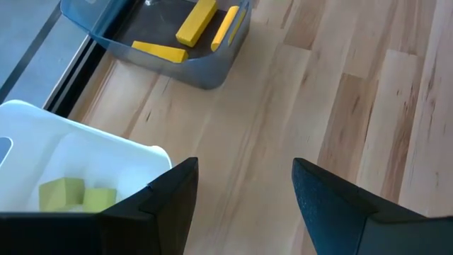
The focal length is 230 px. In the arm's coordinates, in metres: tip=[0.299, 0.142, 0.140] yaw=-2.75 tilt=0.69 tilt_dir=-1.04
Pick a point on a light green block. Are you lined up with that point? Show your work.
Light green block: at (100, 198)
Going straight down, the gripper lands at: (254, 190)
Offset right in the image ≈ -0.166 m
Offset up in the image ≈ -0.008 m
Image right, in the arm's axes = (cos(yaw), sin(yaw)) = (cos(-2.75), sin(-2.75)) = (-0.924, -0.382)
Image up, in the arm's axes = (-sin(yaw), cos(yaw)) = (0.382, -0.924)
Move = offset right × image right + offset up × image up = -0.166 × (-0.924, -0.382) + (-0.008) × (0.382, -0.924) = (0.150, 0.071) m
Goal = tip + move = (0.299, 0.142) + (0.150, 0.071) = (0.449, 0.213) m
Length of the move = √(0.150² + 0.071²) = 0.166 m
Lined up (within 0.02 m)? 0.166 ≥ 0.02, so no
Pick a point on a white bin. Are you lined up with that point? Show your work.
White bin: at (60, 148)
Going straight down, the gripper lands at: (254, 190)
Offset right in the image ≈ -0.239 m
Offset up in the image ≈ 0.053 m
Image right, in the arm's axes = (cos(yaw), sin(yaw)) = (cos(-2.75), sin(-2.75)) = (-0.924, -0.382)
Image up, in the arm's axes = (-sin(yaw), cos(yaw)) = (0.382, -0.924)
Move = offset right × image right + offset up × image up = -0.239 × (-0.924, -0.382) + 0.053 × (0.382, -0.924) = (0.241, 0.042) m
Goal = tip + move = (0.299, 0.142) + (0.241, 0.042) = (0.540, 0.184) m
Length of the move = √(0.241² + 0.042²) = 0.245 m
Lined up (within 0.02 m)? 0.245 ≥ 0.02, so no
